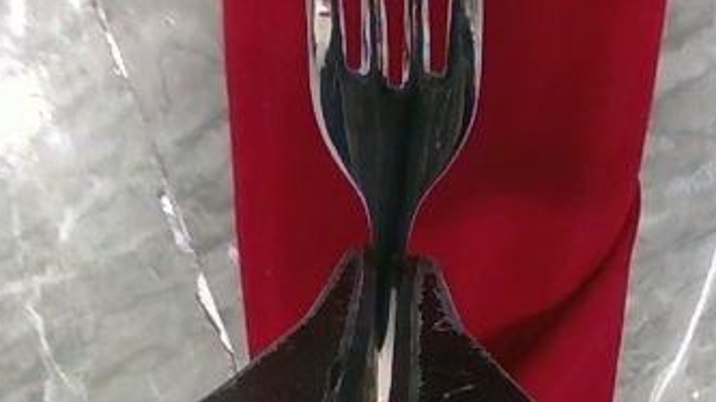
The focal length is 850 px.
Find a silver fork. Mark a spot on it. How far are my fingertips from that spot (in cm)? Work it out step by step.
Where the fingertips would meet: at (398, 268), depth ≈ 14.9 cm
Silver fork: at (394, 121), depth ≈ 13.3 cm
Forward = object depth - fingertip depth = 13.3 - 14.9 = -1.6 cm
Right of the fingertips ≈ 0.0 cm
Down from the fingertips ≈ -2.5 cm
Total distance = √(forward² + right² + down²) = √((-1.6)² + 0.0² + (-2.5)²) = 3.0 cm
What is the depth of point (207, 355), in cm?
18.4
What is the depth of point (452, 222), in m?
0.180
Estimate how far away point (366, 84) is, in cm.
13.1
